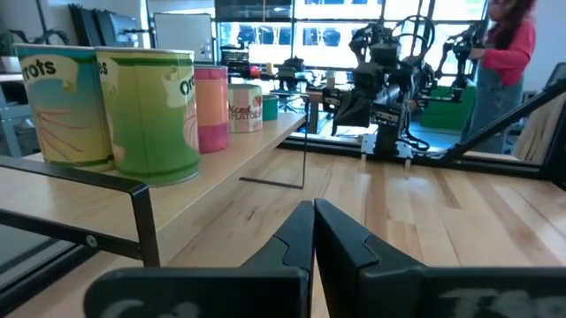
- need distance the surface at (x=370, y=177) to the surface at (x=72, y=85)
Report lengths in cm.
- 56.1 centimeters
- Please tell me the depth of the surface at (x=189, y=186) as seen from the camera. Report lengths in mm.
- 224 millimeters
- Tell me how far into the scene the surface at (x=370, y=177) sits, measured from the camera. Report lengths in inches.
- 25.2 inches
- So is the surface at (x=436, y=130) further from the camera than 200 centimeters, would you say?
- yes
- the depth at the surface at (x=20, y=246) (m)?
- 0.340 meters
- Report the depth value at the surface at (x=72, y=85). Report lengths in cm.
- 21.1 centimeters
